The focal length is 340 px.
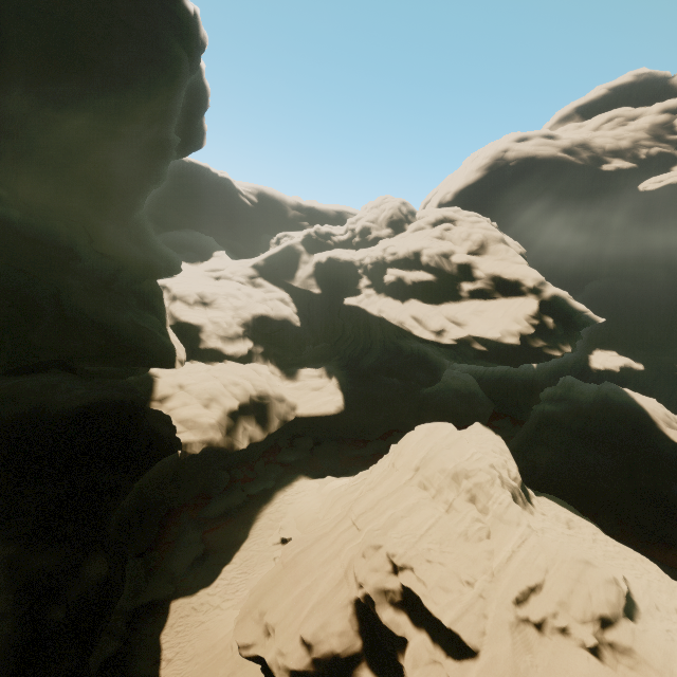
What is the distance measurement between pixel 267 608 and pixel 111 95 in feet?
80.3

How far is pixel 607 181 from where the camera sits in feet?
213

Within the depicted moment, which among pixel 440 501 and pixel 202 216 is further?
pixel 202 216

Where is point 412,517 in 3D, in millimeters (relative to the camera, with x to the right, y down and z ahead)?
(3117, 7602, 14352)

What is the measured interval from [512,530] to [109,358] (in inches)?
761

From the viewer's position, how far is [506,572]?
12.5m

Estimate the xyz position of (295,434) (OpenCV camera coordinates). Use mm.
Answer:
(-3912, 8741, 30906)

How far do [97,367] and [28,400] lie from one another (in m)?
6.29

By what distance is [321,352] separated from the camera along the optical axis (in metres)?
38.4

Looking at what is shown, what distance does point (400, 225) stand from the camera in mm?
44469

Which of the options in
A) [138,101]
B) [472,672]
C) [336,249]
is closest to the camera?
[472,672]

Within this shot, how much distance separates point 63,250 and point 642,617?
26.9 meters

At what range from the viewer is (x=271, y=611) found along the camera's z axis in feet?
41.0

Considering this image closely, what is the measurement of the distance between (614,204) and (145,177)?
77.7 meters

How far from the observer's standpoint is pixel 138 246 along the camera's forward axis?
63.1 feet

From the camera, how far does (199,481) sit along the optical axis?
21297 millimetres

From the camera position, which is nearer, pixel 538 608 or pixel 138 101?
pixel 538 608

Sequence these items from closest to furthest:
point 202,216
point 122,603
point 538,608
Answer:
1. point 538,608
2. point 122,603
3. point 202,216

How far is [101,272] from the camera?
1722 centimetres

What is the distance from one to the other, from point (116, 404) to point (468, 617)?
536 inches

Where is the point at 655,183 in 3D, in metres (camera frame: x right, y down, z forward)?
(55.25, -27.03, 59.03)

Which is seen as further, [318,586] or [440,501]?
[440,501]

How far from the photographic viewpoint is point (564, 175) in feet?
220
